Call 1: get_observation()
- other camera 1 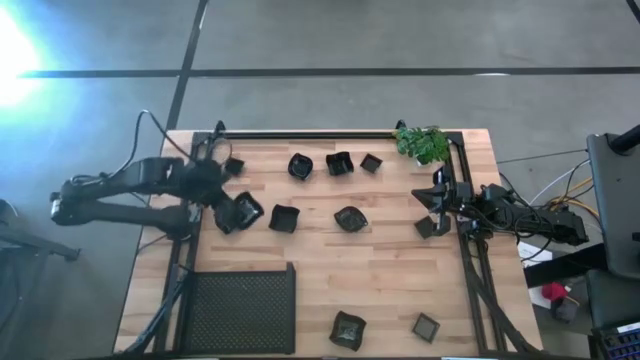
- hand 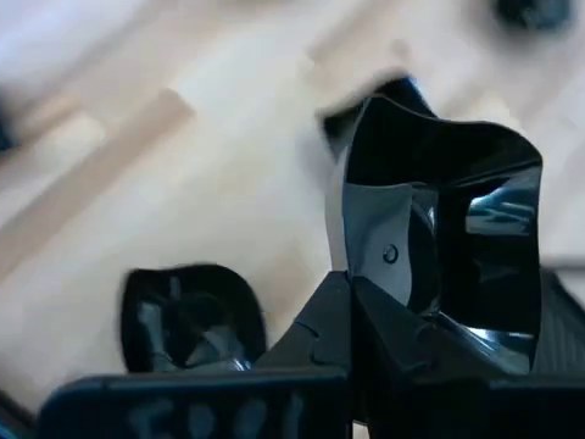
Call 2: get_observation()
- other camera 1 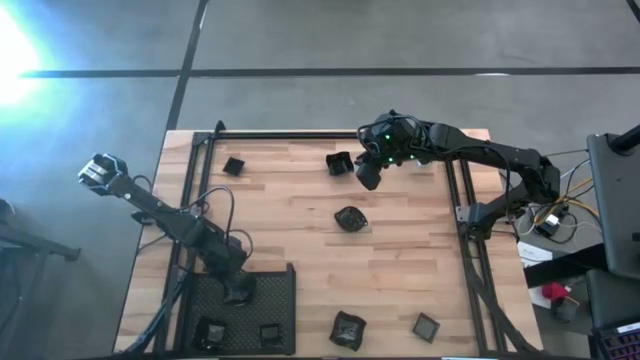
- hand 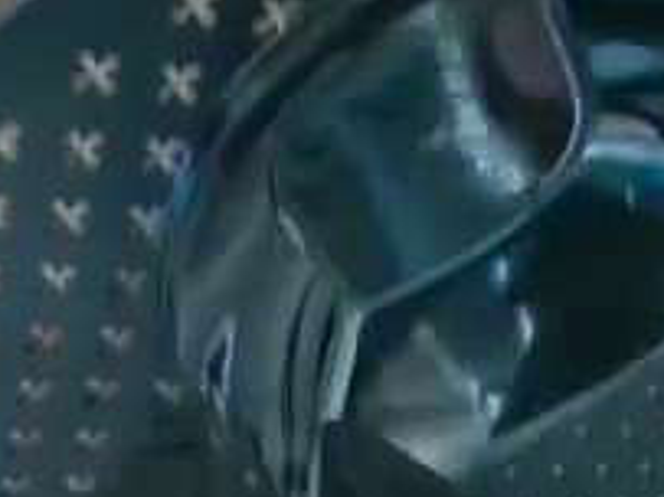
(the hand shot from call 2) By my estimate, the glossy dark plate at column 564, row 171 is 15.2 cm from the camera.
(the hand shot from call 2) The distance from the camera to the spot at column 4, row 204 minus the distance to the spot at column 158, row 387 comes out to -3.1 cm.
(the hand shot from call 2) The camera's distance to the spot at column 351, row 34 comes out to 14.0 cm.
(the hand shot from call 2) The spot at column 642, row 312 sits 16.4 cm from the camera.
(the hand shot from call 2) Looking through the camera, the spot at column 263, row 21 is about 14.1 cm away.
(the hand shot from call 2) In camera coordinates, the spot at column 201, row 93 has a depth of 14.5 cm.
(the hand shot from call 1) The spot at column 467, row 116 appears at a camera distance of 32.8 cm.
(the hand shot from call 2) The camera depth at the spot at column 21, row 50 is 13.1 cm.
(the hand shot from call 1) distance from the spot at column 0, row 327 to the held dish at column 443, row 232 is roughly 26.1 cm
